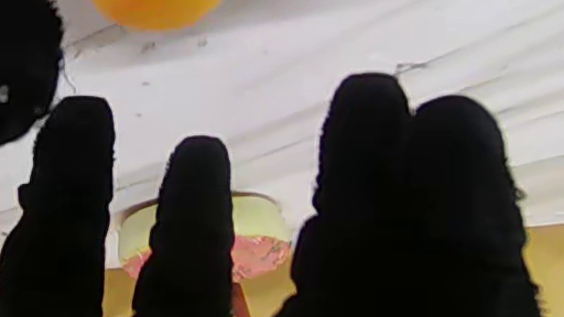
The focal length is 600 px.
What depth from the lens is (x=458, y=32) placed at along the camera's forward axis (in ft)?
0.77

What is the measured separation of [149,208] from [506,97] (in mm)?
181

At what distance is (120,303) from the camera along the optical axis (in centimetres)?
51.6

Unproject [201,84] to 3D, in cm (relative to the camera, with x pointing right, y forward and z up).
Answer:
(-3.2, 23.5, 2.9)

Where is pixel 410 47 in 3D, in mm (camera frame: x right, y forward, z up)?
(45, 239, 42)

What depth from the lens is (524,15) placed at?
23.3 cm

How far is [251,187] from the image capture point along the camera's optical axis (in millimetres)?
343

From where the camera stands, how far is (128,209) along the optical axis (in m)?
0.34

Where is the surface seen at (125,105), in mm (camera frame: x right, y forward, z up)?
(-63, 238, 21)

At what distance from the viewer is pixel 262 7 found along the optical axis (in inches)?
7.78

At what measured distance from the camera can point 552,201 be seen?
0.45m

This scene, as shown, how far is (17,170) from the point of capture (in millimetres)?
275

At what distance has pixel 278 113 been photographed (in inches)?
10.63
